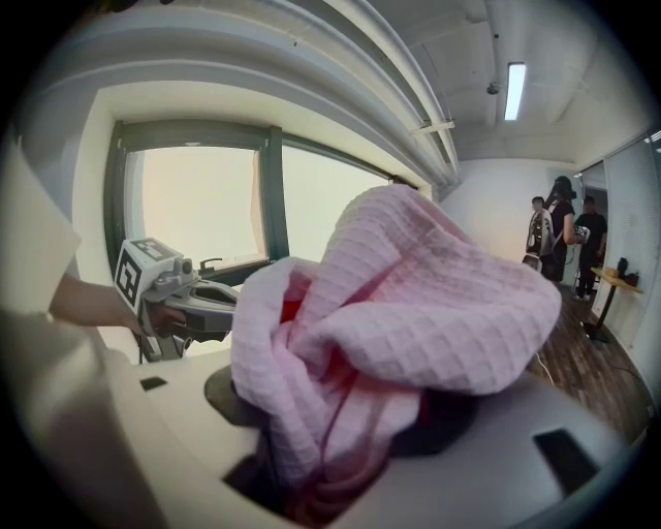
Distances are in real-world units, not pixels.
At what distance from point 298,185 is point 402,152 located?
50.51 inches

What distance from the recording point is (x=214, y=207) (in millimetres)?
697

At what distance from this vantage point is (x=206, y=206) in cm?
66.6

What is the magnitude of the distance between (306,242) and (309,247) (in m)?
0.050

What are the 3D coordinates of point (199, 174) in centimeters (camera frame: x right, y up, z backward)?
(-69.2, 46.5, -60.7)

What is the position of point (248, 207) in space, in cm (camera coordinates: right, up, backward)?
(-48.3, 32.2, -81.3)

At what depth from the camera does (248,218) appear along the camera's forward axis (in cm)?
82.4

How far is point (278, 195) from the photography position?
2.834 feet

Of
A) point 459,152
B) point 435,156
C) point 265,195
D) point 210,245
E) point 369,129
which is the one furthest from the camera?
point 459,152

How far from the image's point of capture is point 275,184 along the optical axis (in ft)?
2.749

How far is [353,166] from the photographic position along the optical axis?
1.433 metres

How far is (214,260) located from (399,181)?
2.231m

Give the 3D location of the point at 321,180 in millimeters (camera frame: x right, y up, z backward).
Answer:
(-84, 677, -1191)

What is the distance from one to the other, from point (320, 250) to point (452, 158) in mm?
2076

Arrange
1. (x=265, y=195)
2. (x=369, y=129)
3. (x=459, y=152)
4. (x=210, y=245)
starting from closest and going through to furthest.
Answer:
(x=210, y=245), (x=265, y=195), (x=369, y=129), (x=459, y=152)

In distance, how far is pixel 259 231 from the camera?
867 mm

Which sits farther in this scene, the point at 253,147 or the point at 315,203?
the point at 315,203

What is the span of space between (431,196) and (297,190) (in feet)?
7.894

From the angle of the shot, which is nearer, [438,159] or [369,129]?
[369,129]

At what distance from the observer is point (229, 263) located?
2.582ft

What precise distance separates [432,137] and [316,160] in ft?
4.136

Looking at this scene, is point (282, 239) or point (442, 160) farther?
point (442, 160)

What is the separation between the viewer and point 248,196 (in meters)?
0.802
